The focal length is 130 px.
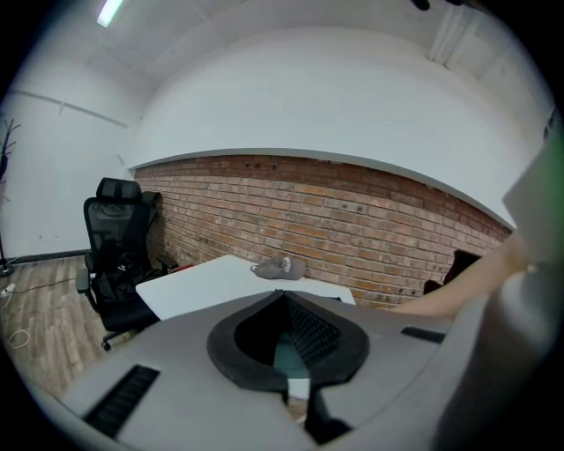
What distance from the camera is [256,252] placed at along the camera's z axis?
833 millimetres

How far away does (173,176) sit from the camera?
107.3 cm

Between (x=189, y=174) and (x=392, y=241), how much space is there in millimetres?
1591

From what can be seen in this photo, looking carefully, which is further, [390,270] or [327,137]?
[390,270]

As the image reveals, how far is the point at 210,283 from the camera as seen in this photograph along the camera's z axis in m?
0.513

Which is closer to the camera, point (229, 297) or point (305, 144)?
point (229, 297)

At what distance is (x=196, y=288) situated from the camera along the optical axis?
0.449 m

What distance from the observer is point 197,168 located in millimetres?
969

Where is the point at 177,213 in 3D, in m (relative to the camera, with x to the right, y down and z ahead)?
(-0.973, -0.110, 1.055)

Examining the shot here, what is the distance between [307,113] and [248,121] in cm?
35.4

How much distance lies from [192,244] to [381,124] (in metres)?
1.525

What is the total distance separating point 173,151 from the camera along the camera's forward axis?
2.902ft

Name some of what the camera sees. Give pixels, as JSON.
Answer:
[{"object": "black office chair", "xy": [119, 256]}]

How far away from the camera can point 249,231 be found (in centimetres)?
84.3

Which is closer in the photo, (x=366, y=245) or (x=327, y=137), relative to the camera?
(x=327, y=137)

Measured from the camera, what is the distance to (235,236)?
875 mm

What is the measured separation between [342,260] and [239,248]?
652 millimetres

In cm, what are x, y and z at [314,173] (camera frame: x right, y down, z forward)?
(18.5, -30.1, 72.3)
